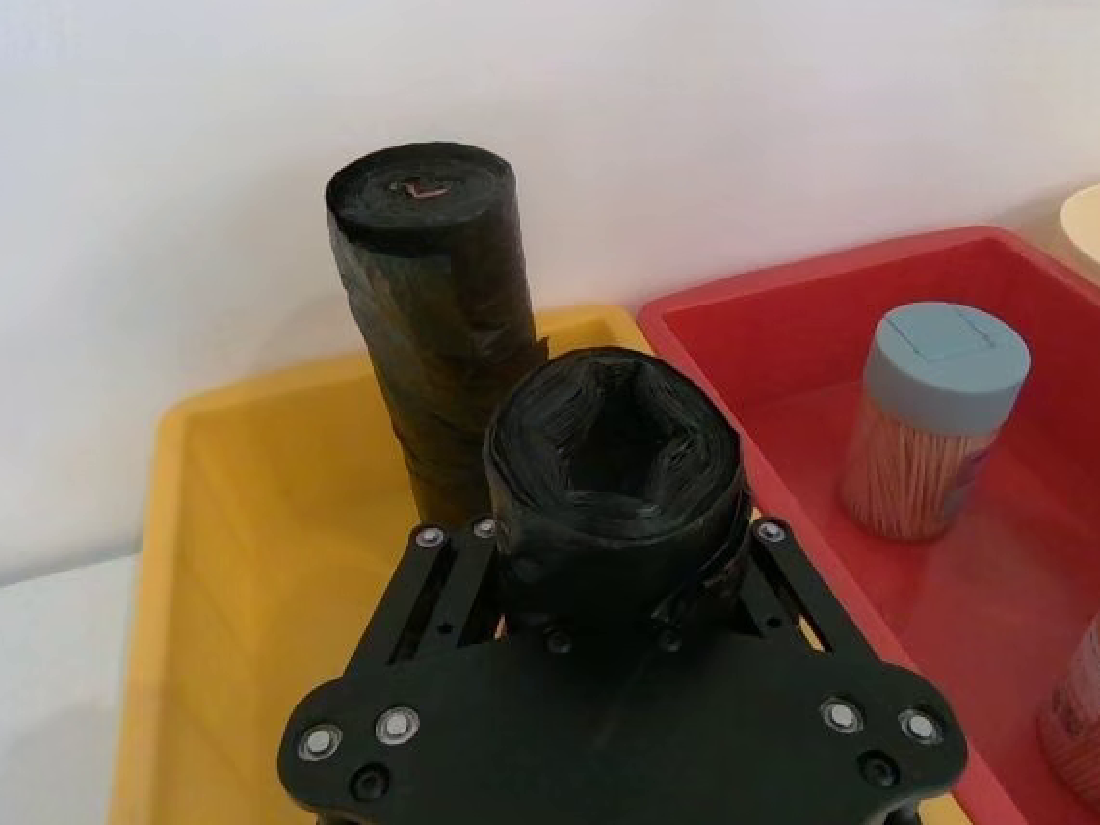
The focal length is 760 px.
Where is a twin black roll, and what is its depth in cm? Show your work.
Location: (430, 303)
Edge pixels: (366, 348), (533, 315)
Apparent size = sqrt((533 - 366)^2 + (348 - 315)^2) = 170 px
Actual size ≈ 4.4 cm
Distance from the camera = focal length * actual size / apparent size = 760 * 4.4 / 170 = 19.7 cm
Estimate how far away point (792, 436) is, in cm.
35.3
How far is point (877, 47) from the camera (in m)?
0.289
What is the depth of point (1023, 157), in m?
0.352
